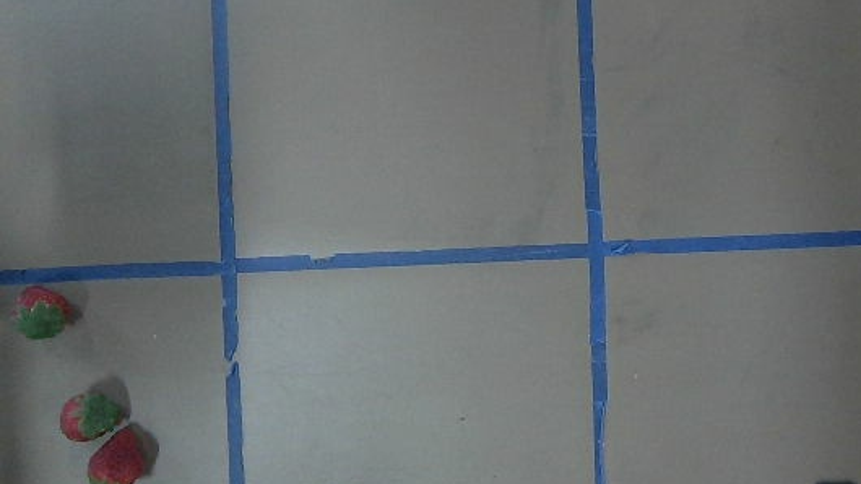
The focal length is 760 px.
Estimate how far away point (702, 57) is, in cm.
50.1
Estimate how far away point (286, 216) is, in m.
0.500
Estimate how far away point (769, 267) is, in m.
0.504
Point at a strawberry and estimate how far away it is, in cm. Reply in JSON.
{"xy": [91, 416], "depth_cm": 47.6}
